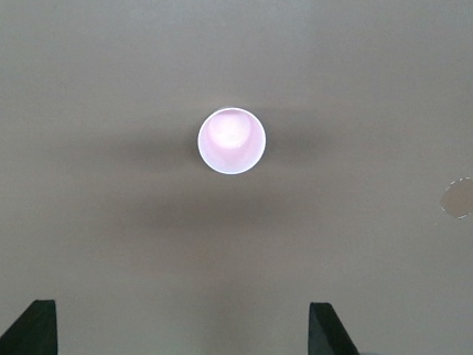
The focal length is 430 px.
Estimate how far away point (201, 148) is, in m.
0.55
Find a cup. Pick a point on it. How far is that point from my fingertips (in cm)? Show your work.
Where the fingertips would meet: pixel (185, 311), depth ≈ 16.4 cm
Cup: pixel (233, 140), depth ≈ 56.2 cm
Ahead = object depth − fingertip depth = 56.2 − 16.4 = 39.8 cm
Right of the fingertips ≈ 3.8 cm
Down from the fingertips ≈ -7.5 cm
Total distance = √(ahead² + right² + down²) = √(39.8² + 3.8² + (-7.5)²) = 40.7 cm
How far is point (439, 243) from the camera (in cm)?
60.5
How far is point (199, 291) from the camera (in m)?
0.62
